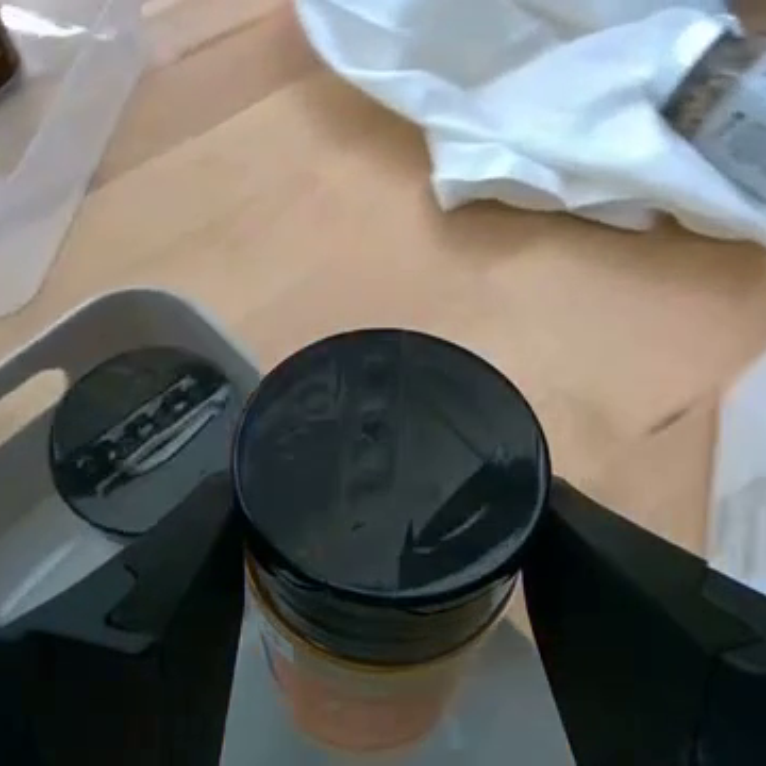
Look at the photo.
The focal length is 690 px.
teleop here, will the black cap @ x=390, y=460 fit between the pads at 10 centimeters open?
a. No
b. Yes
b
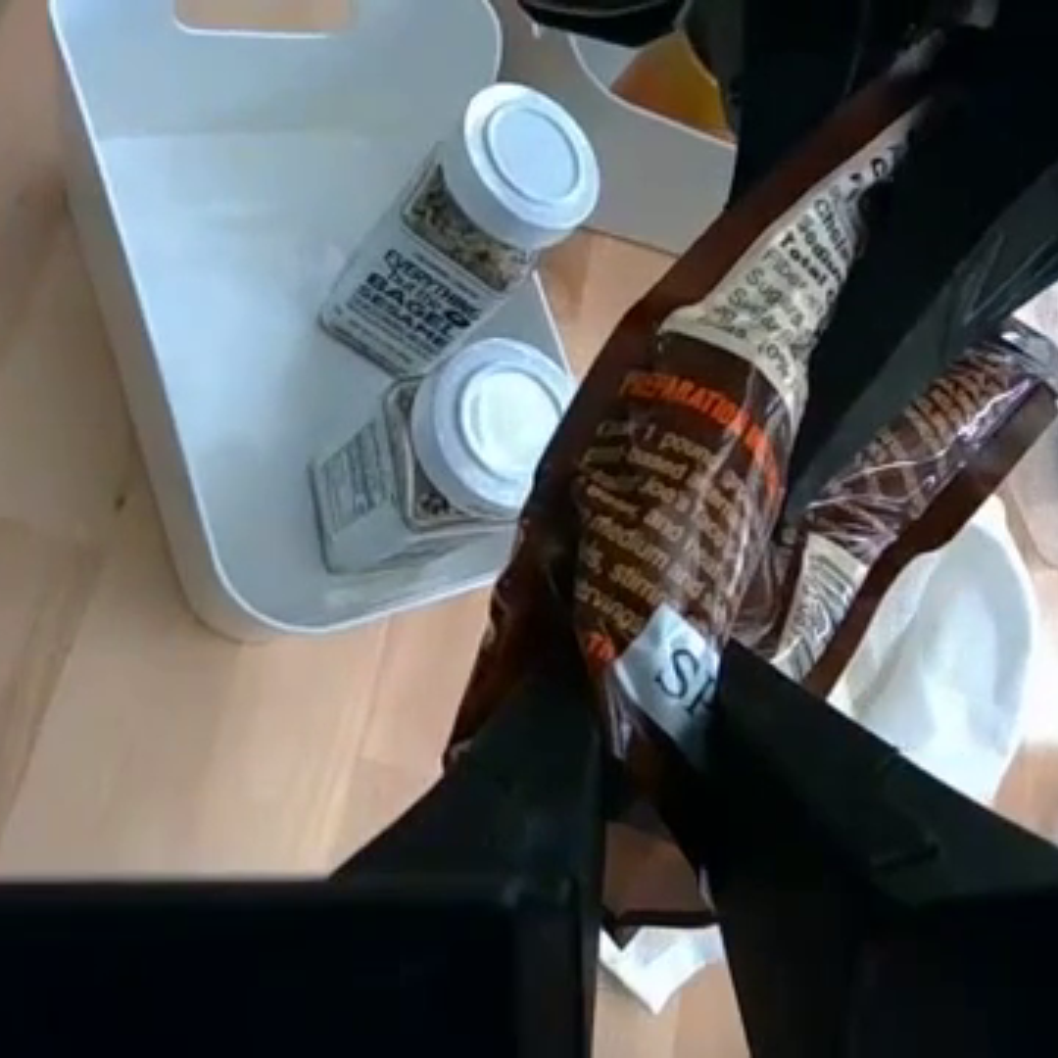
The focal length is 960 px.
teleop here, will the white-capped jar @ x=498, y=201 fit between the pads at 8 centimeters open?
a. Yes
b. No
a
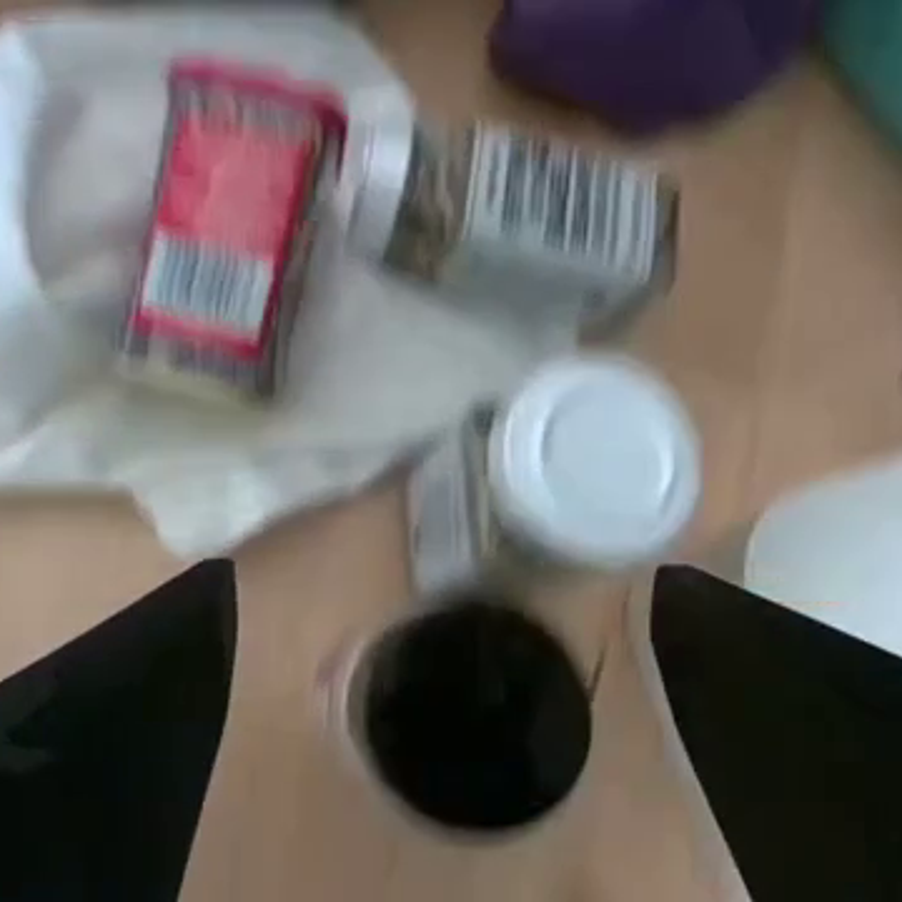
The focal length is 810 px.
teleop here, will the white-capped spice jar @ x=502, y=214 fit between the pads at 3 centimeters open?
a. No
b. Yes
a
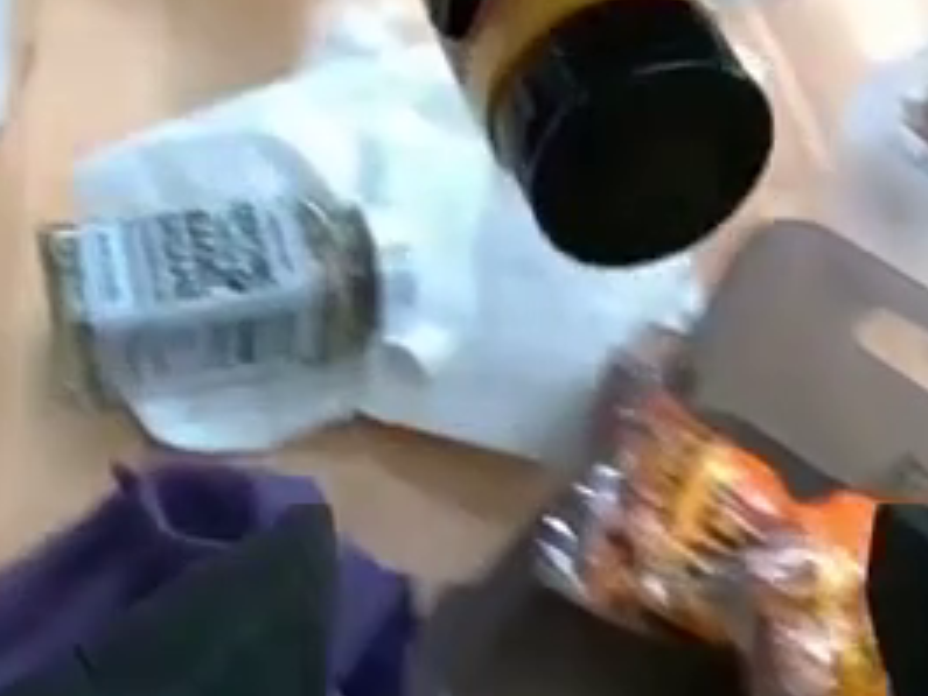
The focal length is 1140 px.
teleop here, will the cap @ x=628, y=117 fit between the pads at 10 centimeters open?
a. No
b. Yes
b
